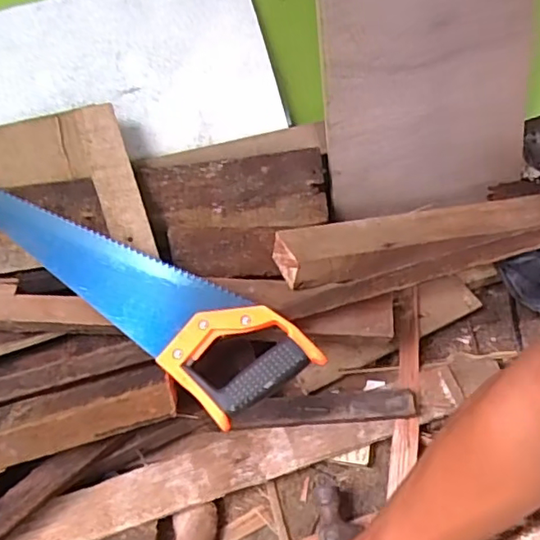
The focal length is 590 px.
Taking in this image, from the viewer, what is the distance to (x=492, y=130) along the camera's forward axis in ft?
2.910

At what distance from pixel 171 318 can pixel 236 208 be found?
19.9 cm

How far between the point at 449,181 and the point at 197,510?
1.872 ft

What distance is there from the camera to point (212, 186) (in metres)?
0.736

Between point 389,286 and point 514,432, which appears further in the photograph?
point 389,286

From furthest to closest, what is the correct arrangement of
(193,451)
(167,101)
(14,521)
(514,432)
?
1. (167,101)
2. (193,451)
3. (14,521)
4. (514,432)

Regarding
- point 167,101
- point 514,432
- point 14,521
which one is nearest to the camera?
point 514,432

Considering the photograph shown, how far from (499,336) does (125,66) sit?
0.604 metres

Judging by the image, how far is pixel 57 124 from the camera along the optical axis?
0.701 m

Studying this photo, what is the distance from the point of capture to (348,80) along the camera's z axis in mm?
738

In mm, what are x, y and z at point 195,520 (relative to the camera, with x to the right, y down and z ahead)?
(-80, 270, 644)

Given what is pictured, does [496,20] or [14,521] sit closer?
[14,521]

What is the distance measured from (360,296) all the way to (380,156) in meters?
0.261

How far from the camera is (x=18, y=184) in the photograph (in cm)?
70.5

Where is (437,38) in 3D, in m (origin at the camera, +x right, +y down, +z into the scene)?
(0.222, -0.309, 0.770)

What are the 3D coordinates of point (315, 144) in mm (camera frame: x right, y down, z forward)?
(61, -166, 775)

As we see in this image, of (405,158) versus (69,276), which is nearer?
(69,276)

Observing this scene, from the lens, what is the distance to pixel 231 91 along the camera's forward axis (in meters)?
0.769

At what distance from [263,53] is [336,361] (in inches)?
16.26

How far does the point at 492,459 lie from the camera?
13.82 inches

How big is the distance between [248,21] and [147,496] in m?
0.588

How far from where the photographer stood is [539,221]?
0.756 metres

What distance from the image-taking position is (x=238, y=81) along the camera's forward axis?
2.519 ft
